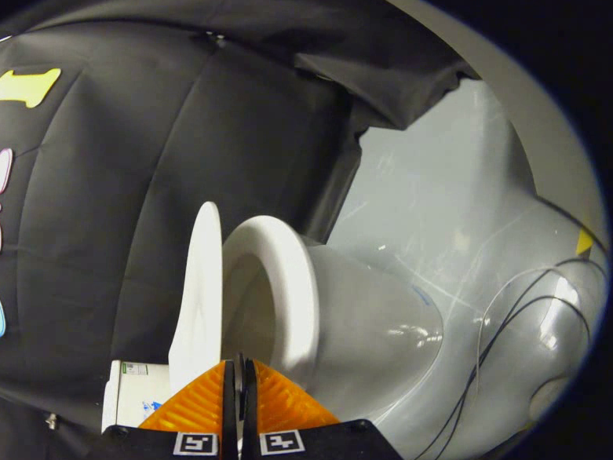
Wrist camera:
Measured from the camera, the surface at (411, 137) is 0.654 meters away.
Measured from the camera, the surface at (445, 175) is 0.531 meters away.
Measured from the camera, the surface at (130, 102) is 0.488 meters away.
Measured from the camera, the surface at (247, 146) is 0.679 meters away.
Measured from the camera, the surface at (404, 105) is 0.661 meters away.
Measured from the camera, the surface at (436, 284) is 0.467 meters away.
